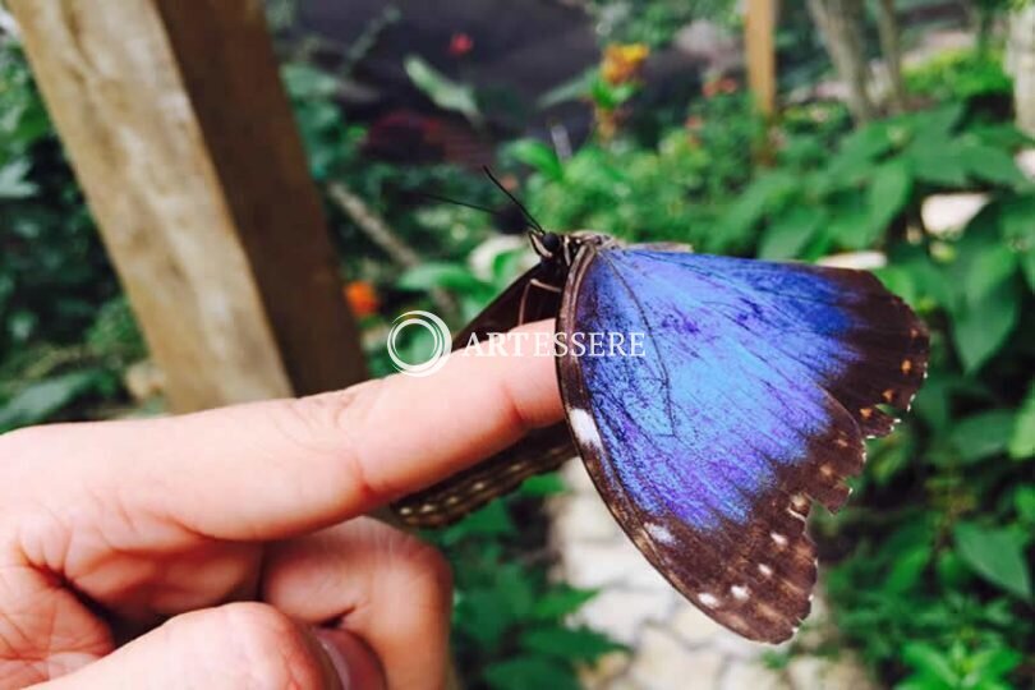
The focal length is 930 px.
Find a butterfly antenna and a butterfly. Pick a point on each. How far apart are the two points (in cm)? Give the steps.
Butterfly antenna: at (456, 202), depth ≈ 16.3 cm
Butterfly: at (704, 412), depth ≈ 14.9 cm
Offset in the image plane ≈ 5.4 cm
Depth offset = 16.3 - 14.9 = 1.4 cm
Total distance = √(offset in the image plane² + depth offset²) = √(5.4² + 1.4²) = 5.6 cm
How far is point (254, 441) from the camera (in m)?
0.150
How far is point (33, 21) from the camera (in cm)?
21.5
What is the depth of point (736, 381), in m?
0.154
